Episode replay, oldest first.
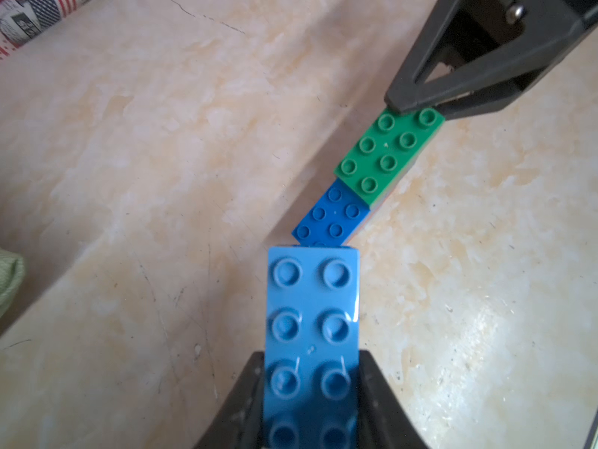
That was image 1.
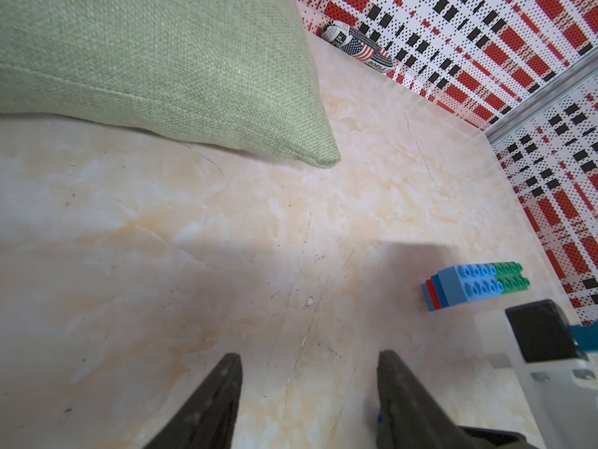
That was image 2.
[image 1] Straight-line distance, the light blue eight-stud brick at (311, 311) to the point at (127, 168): 27.8 cm.
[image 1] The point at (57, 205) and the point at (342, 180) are 29.2 cm apart.
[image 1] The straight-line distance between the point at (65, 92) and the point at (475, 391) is 50.9 cm.
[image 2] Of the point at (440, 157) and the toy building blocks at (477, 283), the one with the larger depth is the point at (440, 157).
